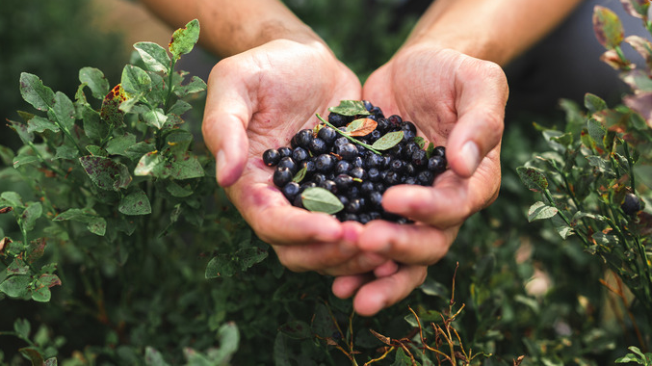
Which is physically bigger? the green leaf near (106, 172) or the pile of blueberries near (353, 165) the pile of blueberries
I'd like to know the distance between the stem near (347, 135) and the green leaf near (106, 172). The distance is about 14.2 centimeters.
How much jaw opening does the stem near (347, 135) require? Around 0.2 centimeters, I'd say.
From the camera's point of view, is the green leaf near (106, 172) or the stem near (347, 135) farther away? I think the stem.
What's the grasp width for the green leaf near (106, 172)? Probably around 1.6 centimeters.
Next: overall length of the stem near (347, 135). 4.4 centimeters end to end.
